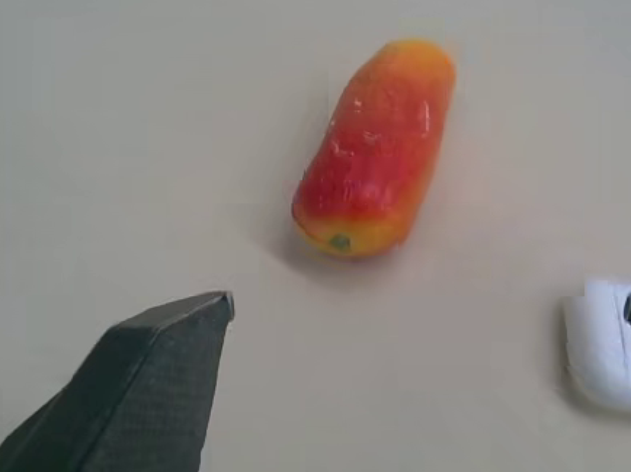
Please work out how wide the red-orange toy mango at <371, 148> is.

48 millimetres

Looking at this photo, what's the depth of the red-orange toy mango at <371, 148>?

227 millimetres

